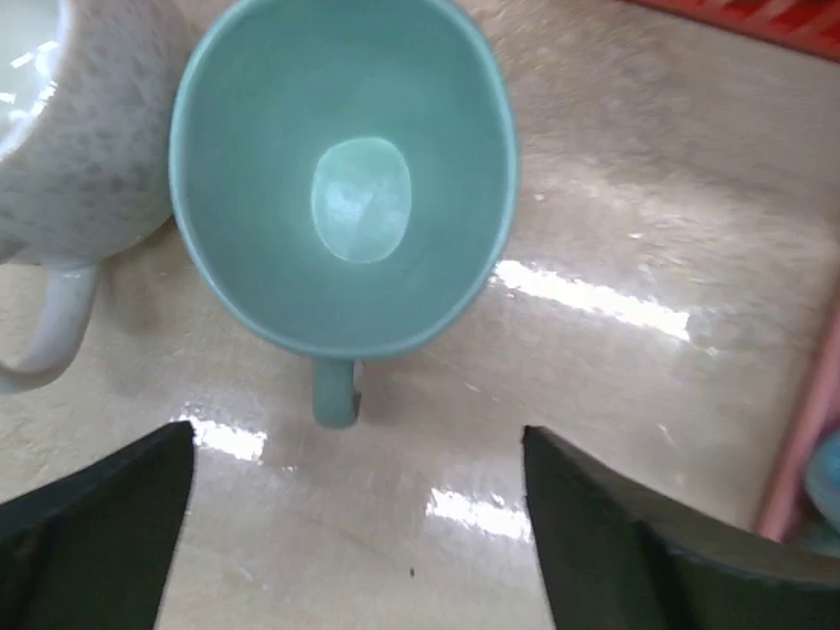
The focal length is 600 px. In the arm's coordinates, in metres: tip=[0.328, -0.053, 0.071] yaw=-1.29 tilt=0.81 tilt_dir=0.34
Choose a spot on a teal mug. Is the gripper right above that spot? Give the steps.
Teal mug: pixel (343, 153)
Going straight down, the gripper lands at: (373, 406)
Gap right in the image ≈ -0.010 m
Gap up in the image ≈ 0.085 m
Image right, in the arm's axes = (cos(yaw), sin(yaw)) = (cos(-1.29), sin(-1.29)) = (0.277, -0.961)
Image up, in the arm's axes = (-sin(yaw), cos(yaw)) = (0.961, 0.277)
Move = gap right × image right + gap up × image up = -0.010 × (0.277, -0.961) + 0.085 × (0.961, 0.277) = (0.079, 0.033) m
Goal = tip + move = (0.328, -0.053) + (0.079, 0.033) = (0.407, -0.020) m
Distance to move = √(0.079² + 0.033²) = 0.086 m
Lined up (within 0.02 m)? 0.086 ≥ 0.02, so no
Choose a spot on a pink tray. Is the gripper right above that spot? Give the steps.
Pink tray: pixel (825, 406)
Going straight down, the gripper lands at: (373, 406)
Gap right in the image ≈ 0.150 m
Gap up in the image ≈ 0.003 m
Image right, in the arm's axes = (cos(yaw), sin(yaw)) = (cos(-1.29), sin(-1.29)) = (0.277, -0.961)
Image up, in the arm's axes = (-sin(yaw), cos(yaw)) = (0.961, 0.277)
Move = gap right × image right + gap up × image up = 0.150 × (0.277, -0.961) + 0.003 × (0.961, 0.277) = (0.044, -0.143) m
Goal = tip + move = (0.328, -0.053) + (0.044, -0.143) = (0.372, -0.196) m
Distance to move = √(0.044² + (-0.143)²) = 0.150 m
Lined up (within 0.02 m)? 0.150 ≥ 0.02, so no
